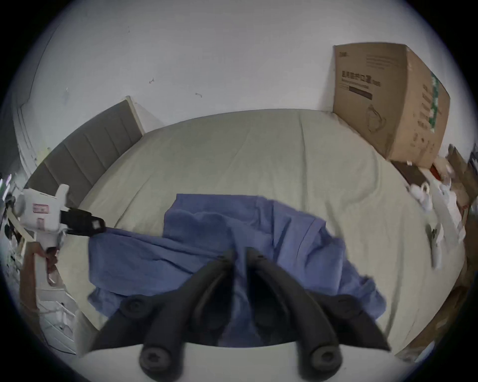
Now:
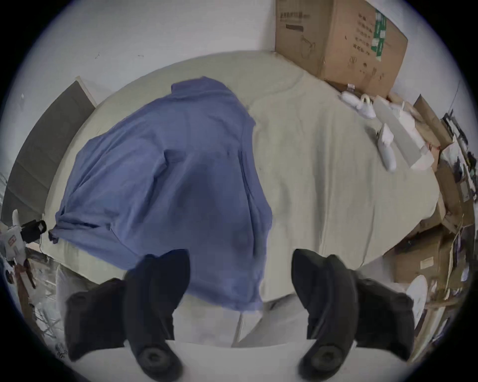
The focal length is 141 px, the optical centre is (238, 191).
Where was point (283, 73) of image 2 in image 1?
[360, 156]
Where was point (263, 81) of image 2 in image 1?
[350, 173]
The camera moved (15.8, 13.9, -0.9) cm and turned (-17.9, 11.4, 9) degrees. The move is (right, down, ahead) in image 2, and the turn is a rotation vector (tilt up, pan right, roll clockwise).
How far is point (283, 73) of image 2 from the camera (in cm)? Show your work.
Same point in image 1: (360, 156)
Lens distortion: too large to triangulate
Depth by eye ≈ 39.1 cm
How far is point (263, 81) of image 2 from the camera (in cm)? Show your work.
Same point in image 1: (350, 173)
Lens distortion: too large to triangulate
Depth by eye ≈ 34.9 cm
